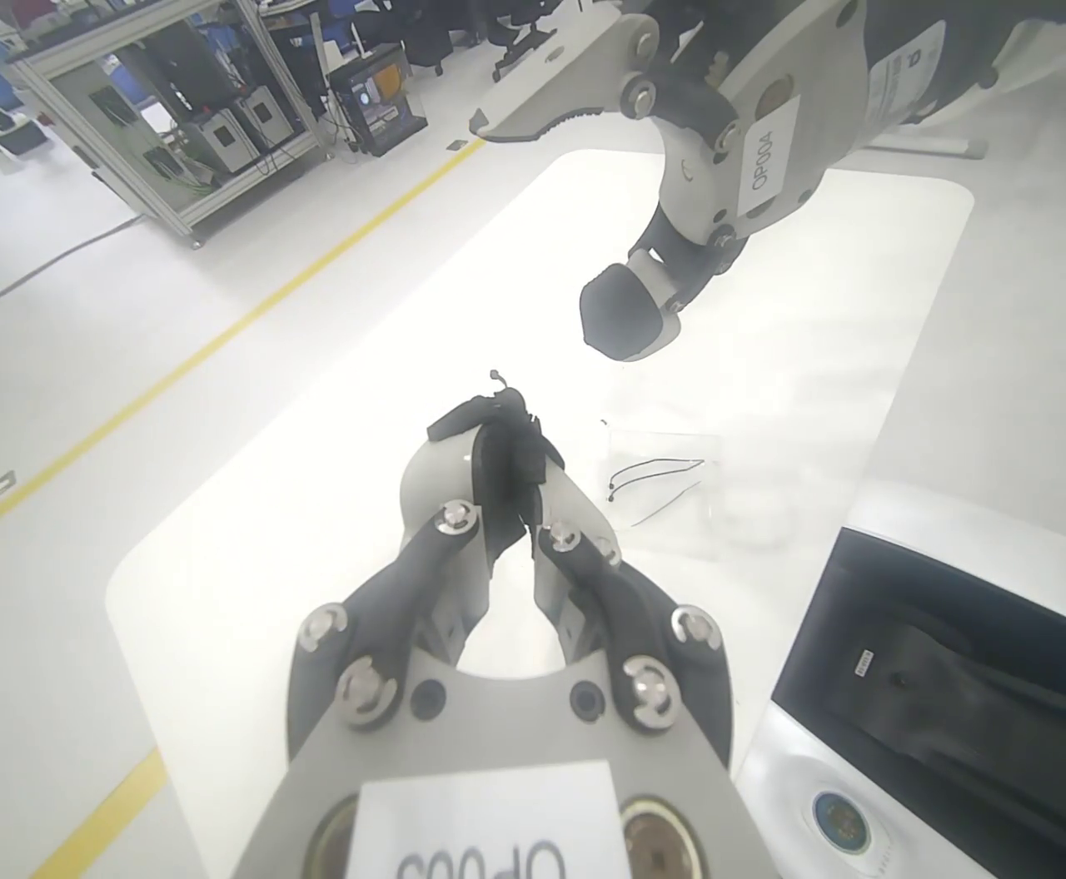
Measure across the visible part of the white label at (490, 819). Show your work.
Actual size ≈ 3.4 cm
Endpoints: (356, 819), (618, 819)
Size in pixels = 618 - 356 = 262 px
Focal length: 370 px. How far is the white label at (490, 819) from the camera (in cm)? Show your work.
Depth = focal length * actual size / size in pixels = 370 * 3.4 / 262 = 4.8 cm
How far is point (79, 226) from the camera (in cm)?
303.9
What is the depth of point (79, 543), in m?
1.391
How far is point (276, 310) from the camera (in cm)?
189.4
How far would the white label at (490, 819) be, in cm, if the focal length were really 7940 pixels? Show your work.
Depth = focal length * actual size / size in pixels = 7940 * 3.4 / 262 = 103.0 cm
